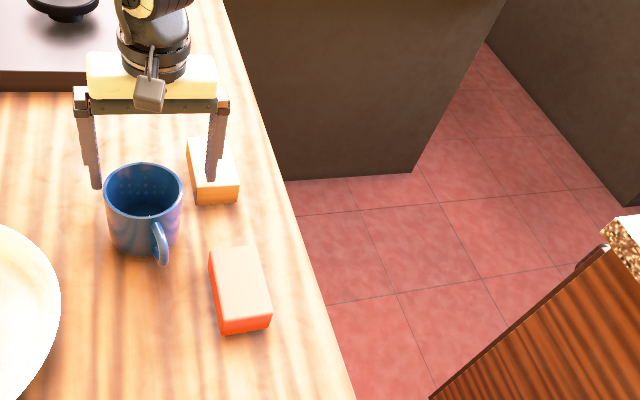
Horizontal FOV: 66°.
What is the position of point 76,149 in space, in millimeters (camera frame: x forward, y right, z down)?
(708, -351, -73)

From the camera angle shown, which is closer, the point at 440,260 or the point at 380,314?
the point at 380,314

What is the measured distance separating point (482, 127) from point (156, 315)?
7.057 feet

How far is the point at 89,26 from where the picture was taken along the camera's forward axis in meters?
0.833

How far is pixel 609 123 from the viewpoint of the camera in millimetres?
2300

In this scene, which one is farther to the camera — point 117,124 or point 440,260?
point 440,260

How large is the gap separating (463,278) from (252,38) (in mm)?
1096

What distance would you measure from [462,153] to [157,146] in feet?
5.748

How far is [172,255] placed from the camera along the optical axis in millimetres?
634

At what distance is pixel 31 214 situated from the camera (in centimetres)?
62.3

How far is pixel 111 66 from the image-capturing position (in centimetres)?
49.2

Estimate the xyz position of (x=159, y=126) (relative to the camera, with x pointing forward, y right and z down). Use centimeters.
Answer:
(77.7, -25.4, -11.6)

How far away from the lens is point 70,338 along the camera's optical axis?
53.8 cm

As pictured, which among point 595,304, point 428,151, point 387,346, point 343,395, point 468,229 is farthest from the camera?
point 428,151

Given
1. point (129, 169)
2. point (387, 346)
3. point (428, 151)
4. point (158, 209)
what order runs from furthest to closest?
point (428, 151), point (387, 346), point (158, 209), point (129, 169)

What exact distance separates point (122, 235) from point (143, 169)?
0.286 ft

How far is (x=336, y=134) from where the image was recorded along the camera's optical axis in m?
1.748

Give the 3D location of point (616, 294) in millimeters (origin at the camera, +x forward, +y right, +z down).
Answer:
(802, 484, 154)

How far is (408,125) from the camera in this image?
182.7 centimetres

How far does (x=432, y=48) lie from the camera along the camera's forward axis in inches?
61.67

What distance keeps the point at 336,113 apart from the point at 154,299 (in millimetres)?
1180

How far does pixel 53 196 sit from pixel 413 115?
4.497 feet

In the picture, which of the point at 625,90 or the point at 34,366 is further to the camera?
the point at 625,90
